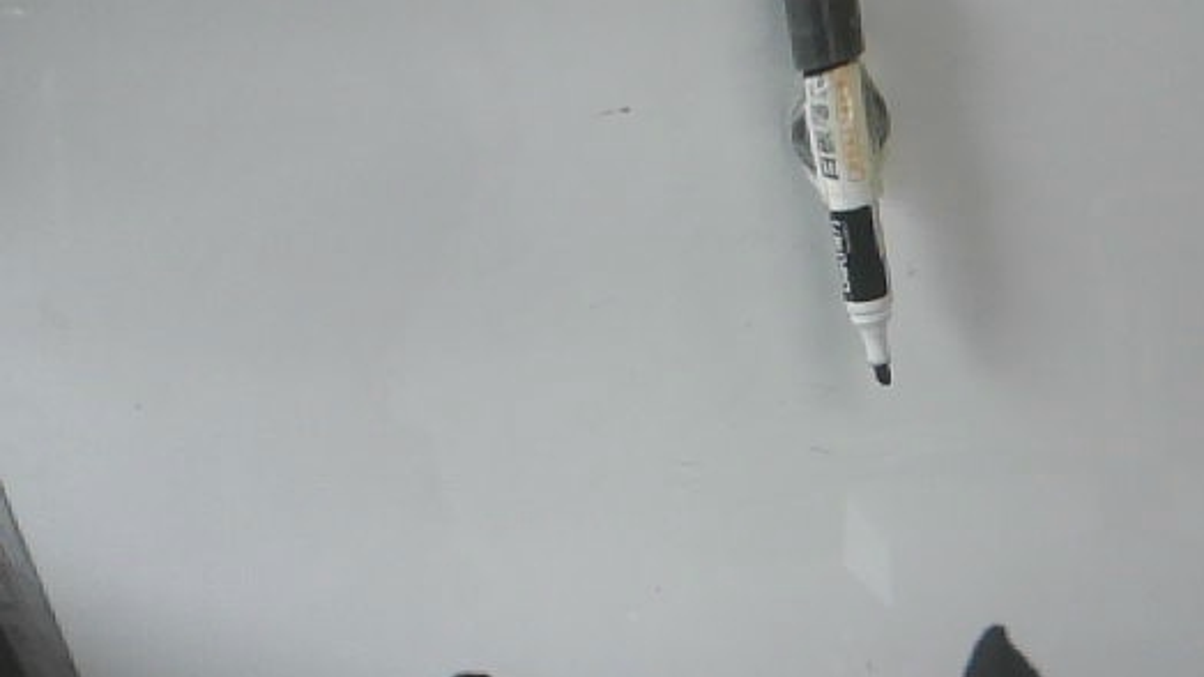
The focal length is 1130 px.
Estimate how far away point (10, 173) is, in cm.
34.9
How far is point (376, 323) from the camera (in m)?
0.38
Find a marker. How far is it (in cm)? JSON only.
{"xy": [852, 173], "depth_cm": 32.6}
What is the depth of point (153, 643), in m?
0.44
